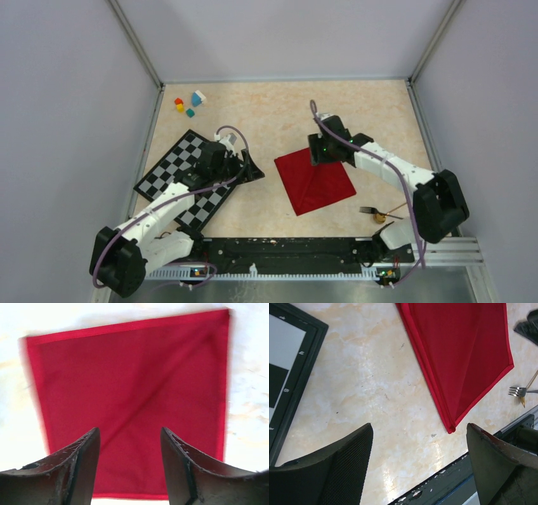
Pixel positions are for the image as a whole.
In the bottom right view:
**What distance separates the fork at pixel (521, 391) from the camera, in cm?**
Approximately 45 cm

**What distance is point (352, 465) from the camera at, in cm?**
Approximately 11 cm

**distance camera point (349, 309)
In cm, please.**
Approximately 21 cm

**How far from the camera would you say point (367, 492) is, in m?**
Approximately 0.27 m

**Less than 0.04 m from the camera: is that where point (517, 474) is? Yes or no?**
No

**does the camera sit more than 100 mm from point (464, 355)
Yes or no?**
Yes

